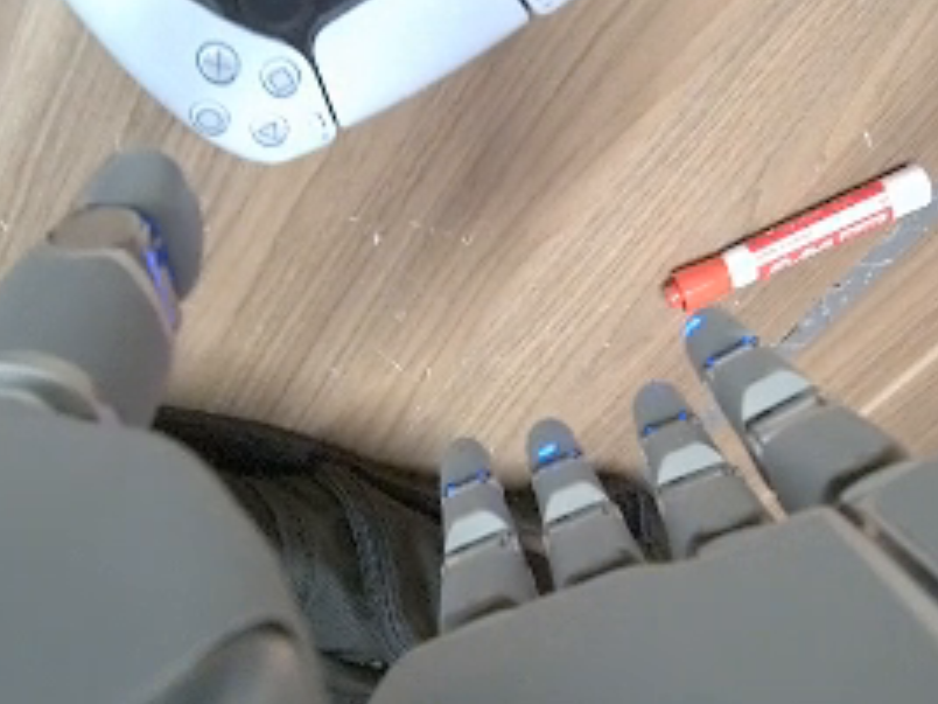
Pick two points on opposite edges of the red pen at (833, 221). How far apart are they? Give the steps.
Actual span ≈ 12.4 cm
Endpoints: (665, 297), (927, 180)
Span in the image = sqrt((927 - 665)^2 + (297 - 180)^2) = 287 px
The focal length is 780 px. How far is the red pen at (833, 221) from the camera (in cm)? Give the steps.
Distance from the camera = focal length * actual span / span in the image = 780 * 12.4 / 287 = 33.7 cm
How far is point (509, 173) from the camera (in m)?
0.307
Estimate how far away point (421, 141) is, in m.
0.288
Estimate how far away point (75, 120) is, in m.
0.253
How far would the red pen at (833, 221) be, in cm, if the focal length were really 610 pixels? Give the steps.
Distance from the camera = focal length * actual span / span in the image = 610 * 12.4 / 287 = 26.4 cm
